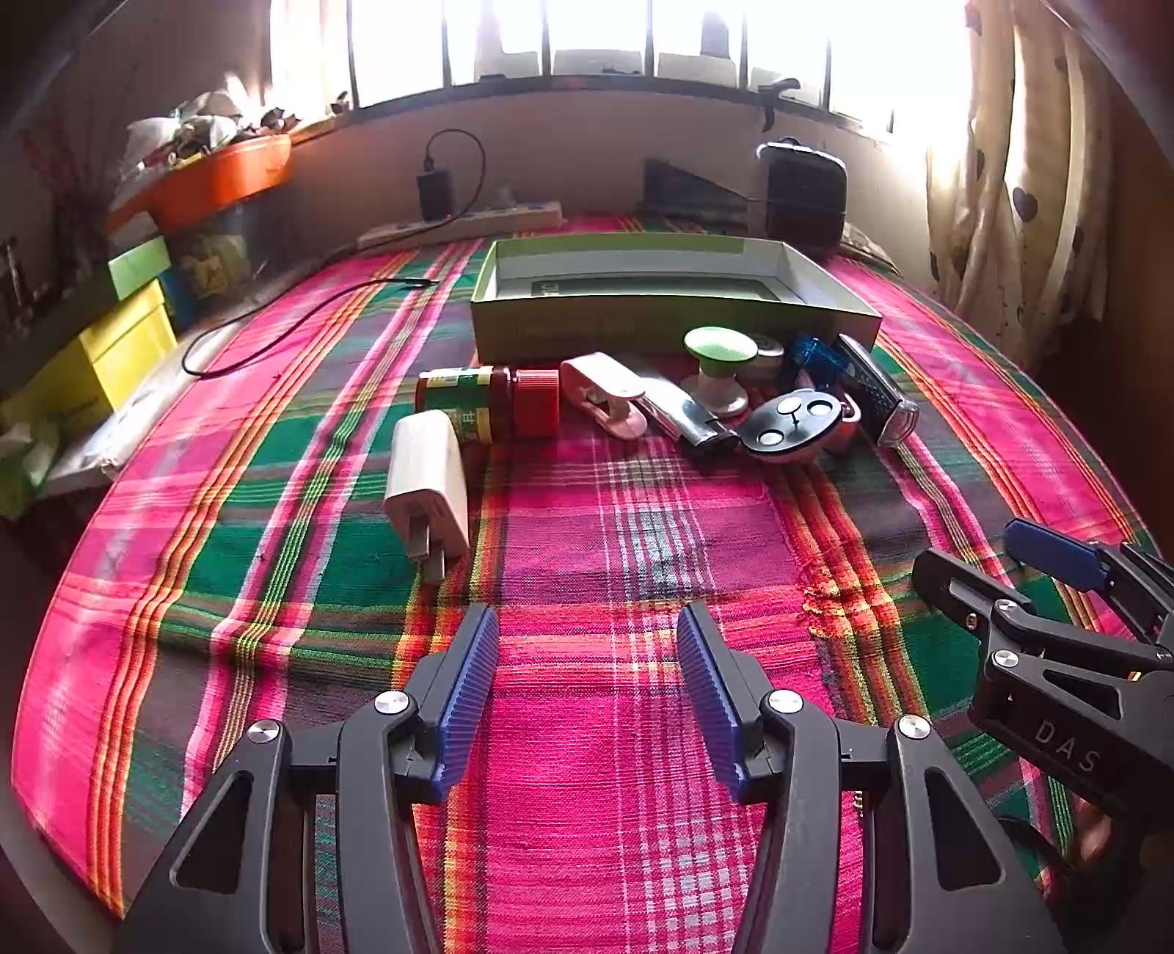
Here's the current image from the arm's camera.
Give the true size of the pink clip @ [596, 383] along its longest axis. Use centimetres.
4.4
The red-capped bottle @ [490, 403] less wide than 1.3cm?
No.
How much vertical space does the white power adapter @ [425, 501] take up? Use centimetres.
3.3
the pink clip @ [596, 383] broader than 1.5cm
Yes.
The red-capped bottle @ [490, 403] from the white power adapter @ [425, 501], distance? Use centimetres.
5.5
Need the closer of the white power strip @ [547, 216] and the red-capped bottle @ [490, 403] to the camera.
red-capped bottle
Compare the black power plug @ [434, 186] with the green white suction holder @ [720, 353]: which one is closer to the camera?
green white suction holder
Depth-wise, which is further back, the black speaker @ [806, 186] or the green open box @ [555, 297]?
black speaker
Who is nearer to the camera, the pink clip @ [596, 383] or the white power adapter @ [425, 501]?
white power adapter
